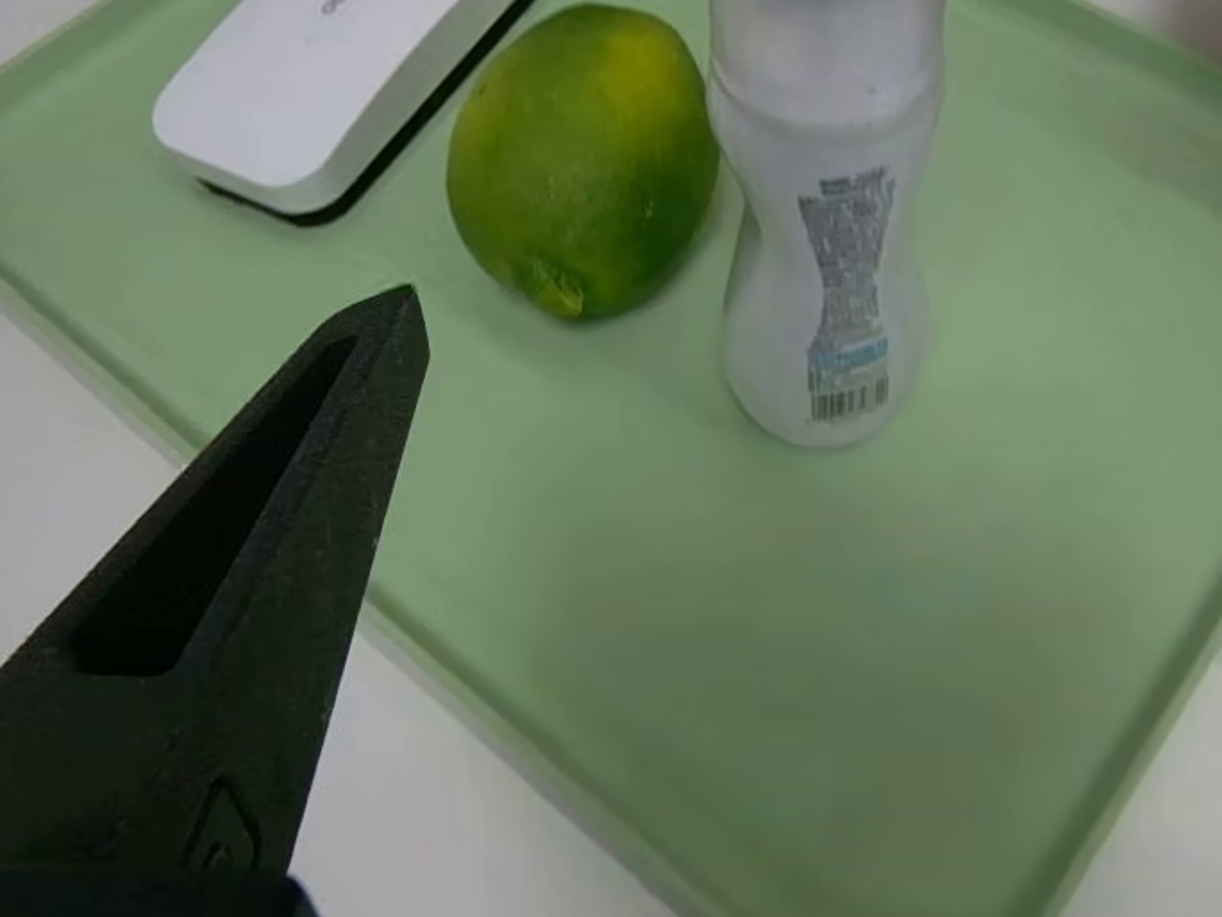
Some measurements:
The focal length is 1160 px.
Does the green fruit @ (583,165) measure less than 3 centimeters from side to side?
Nope.
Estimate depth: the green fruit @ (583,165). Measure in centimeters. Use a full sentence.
The camera sees the green fruit @ (583,165) at a depth of 26.5 centimeters.
